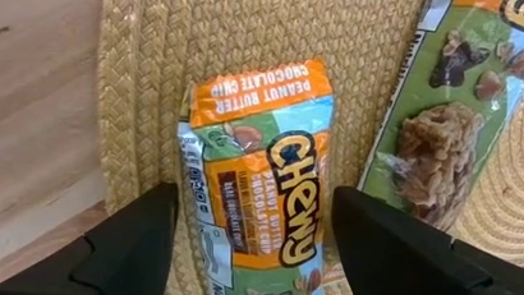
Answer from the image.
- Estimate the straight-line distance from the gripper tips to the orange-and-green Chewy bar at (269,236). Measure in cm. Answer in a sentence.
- From the end effector fingertips to the orange-and-green Chewy bar at (269,236) it is 1.1 centimetres.
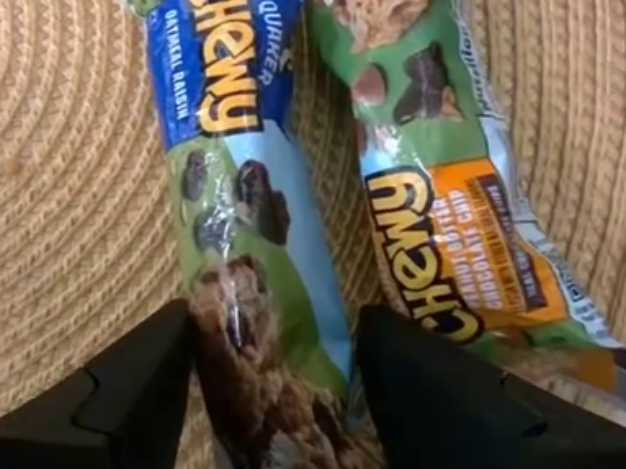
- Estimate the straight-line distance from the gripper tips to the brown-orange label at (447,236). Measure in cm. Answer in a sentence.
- From the end effector fingertips to the brown-orange label at (447,236) it is 3.7 centimetres.
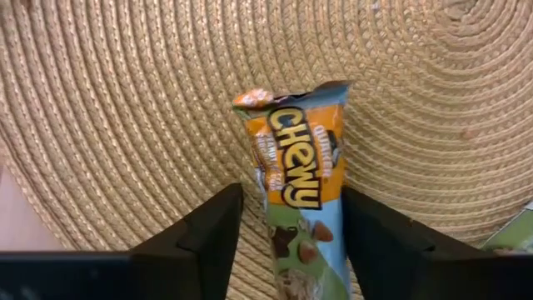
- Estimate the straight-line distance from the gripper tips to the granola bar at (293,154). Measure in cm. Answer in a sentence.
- From the end effector fingertips to the granola bar at (293,154) it is 3.4 centimetres.
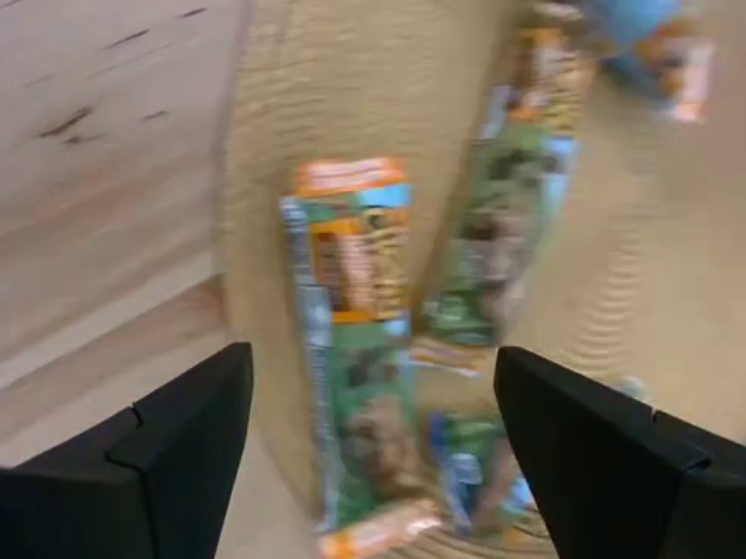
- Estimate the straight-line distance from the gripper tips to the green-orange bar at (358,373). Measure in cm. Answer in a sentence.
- From the end effector fingertips to the green-orange bar at (358,373) it is 5.5 centimetres.
